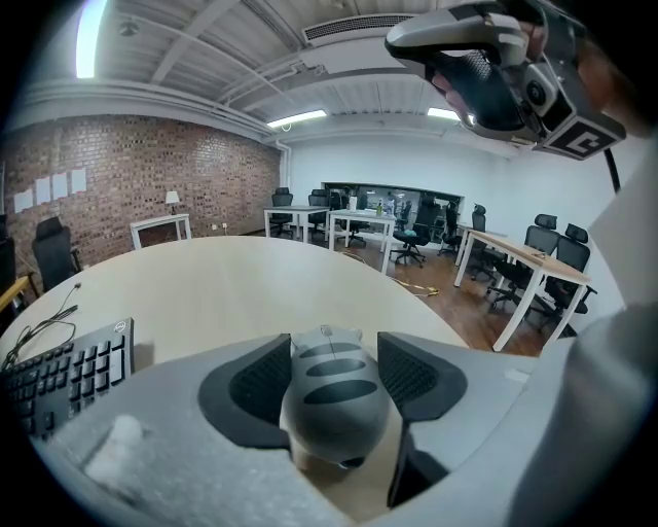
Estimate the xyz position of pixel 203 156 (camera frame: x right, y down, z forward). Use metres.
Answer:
(-2.372, -1.884, 2.037)

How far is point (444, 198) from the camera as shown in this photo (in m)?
3.046

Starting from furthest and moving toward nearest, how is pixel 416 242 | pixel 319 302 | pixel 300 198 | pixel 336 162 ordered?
1. pixel 300 198
2. pixel 336 162
3. pixel 416 242
4. pixel 319 302

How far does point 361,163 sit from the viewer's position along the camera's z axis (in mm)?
3415

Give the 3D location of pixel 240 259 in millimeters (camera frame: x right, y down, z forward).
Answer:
(-223, 1, 344)

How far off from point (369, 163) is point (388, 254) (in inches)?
107.37

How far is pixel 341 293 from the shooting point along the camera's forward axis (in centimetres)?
24.4

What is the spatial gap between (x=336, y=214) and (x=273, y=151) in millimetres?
3520

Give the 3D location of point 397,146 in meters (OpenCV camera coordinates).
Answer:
(1.521, -2.631, 2.990)

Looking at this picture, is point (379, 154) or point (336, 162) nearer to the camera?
point (379, 154)

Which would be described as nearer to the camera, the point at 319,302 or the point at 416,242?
the point at 319,302

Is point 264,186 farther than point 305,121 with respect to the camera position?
Yes

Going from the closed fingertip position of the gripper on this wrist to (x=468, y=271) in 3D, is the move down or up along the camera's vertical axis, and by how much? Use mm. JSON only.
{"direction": "down", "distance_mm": 157}

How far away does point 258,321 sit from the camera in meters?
0.172

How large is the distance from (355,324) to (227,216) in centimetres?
372.8

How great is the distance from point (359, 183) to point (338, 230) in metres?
1.299

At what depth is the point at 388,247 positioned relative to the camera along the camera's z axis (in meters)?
1.823

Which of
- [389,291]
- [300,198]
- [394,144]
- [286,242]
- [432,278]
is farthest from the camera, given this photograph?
[300,198]

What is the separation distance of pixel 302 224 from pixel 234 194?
6.171ft

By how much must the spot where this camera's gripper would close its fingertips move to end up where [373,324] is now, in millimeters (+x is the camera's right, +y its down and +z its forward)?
(44, 28, 71)

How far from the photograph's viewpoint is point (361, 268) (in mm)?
343

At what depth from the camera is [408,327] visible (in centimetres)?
17.4

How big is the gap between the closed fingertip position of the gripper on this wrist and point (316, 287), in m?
0.152

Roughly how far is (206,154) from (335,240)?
3.215 meters

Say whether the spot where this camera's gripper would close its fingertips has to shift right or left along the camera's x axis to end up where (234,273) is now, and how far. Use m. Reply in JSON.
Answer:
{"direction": "left", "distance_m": 0.203}

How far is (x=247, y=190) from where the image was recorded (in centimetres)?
326.2

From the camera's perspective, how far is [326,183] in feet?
12.921
